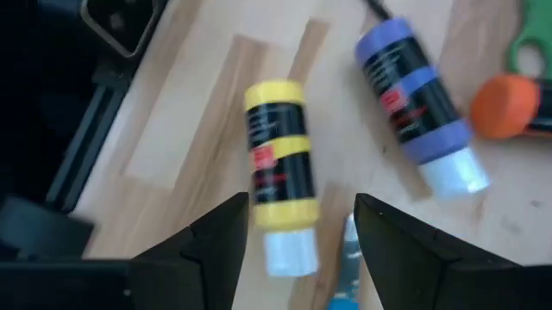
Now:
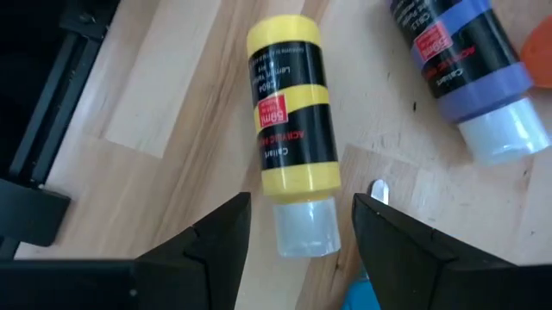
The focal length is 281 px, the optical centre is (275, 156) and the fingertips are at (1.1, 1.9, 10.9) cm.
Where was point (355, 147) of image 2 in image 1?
[335, 183]
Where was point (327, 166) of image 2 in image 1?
[307, 202]
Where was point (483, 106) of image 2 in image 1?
[435, 153]
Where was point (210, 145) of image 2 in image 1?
[213, 181]
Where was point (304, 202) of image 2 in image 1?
[289, 231]
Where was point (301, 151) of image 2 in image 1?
[286, 189]
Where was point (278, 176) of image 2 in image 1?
[267, 209]
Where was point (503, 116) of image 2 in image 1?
[451, 161]
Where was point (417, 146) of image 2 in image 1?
[386, 183]
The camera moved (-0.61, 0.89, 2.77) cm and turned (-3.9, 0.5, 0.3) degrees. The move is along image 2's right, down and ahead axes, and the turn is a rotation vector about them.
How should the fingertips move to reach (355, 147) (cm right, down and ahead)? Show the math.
In image 1: (335, 183)
Lens distortion: small
Without the rotation = (335, 183) rotated by (3.9, -0.5, -0.3) degrees = (332, 163)
Shift in x = 332 - 355 = -23 px
Pixels from centre = 332 - 275 = 57 px
Depth = (focal length * move right - pixels from centre * move ahead) / shift = (281 * (-0.61) - 57 * 2.77) / (-23) = (-171.41 - 157.89) / (-23) = -329.3 / (-23) = 14.3 cm
Right of the camera = (x - centre x) * depth / focal length = (355 - 275) * 14.3 / 281 = 4.1 cm
Down from the camera = (y - centre y) * depth / focal length = (147 - 156) * 14.3 / 281 = -0.5 cm
From the fingertips = (right, down, depth) - fingertips = (4.1, -0.5, 14.3) - (1.1, 1.9, 10.9) = (3.0, -2.4, 3.4) cm
Would closing now pinch that exact spot? no
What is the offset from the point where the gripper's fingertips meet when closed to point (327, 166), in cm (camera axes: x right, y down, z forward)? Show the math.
In image 1: (307, 202)
Lens distortion: small
Without the rotation = (307, 202) rotated by (3.9, -0.5, -0.3) degrees = (304, 182)
Shift in x = 304 - 327 = -23 px
Pixels from centre = 304 - 275 = 29 px
Depth = (focal length * move right - pixels from centre * move ahead) / shift = (281 * (-0.61) - 29 * 2.77) / (-23) = (-171.41 - 80.33) / (-23) = -251.74 / (-23) = 10.9 cm
Right of the camera = (x - centre x) * depth / focal length = (327 - 275) * 10.9 / 281 = 2.0 cm
Down from the camera = (y - centre y) * depth / focal length = (166 - 156) * 10.9 / 281 = 0.4 cm
From the fingertips = (right, down, depth) - fingertips = (2.0, 0.4, 10.9) - (1.1, 1.9, 10.9) = (0.9, -1.5, 0.0) cm
Would closing now pinch that exact spot? maybe
